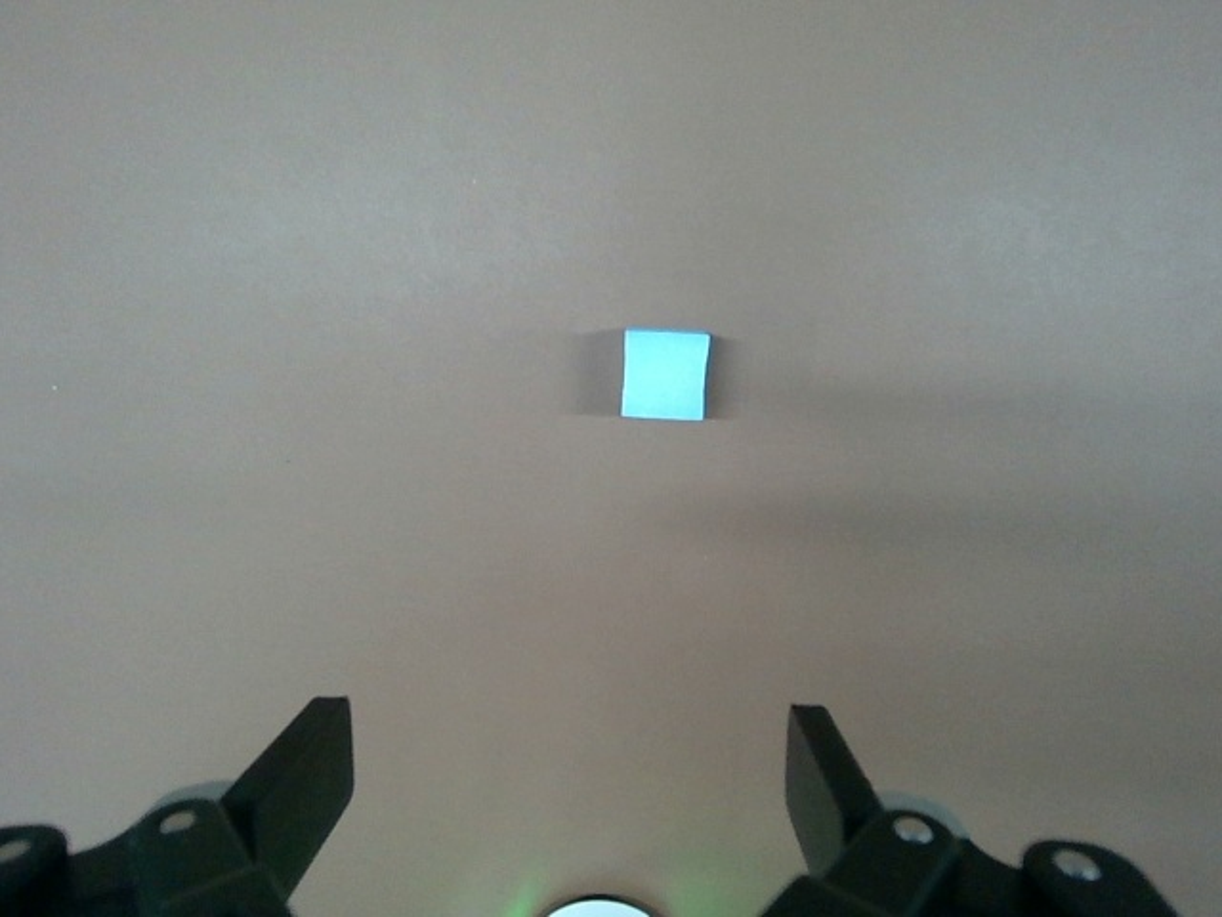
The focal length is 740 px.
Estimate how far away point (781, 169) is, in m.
0.562
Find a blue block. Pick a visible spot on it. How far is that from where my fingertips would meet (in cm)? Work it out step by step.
Where the fingertips would meet: at (570, 746), depth: about 16.4 cm
Blue block: at (663, 362), depth: about 52.7 cm
Forward = object depth - fingertip depth = 52.7 - 16.4 = 36.3 cm
Right of the fingertips: about 4.3 cm
Down from the fingertips: about -13.7 cm
Total distance = sqrt(forward^2 + right^2 + down^2) = sqrt(36.3^2 + 4.3^2 + (-13.7)^2) = 39.0 cm
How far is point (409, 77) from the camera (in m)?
0.556
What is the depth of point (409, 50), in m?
0.552
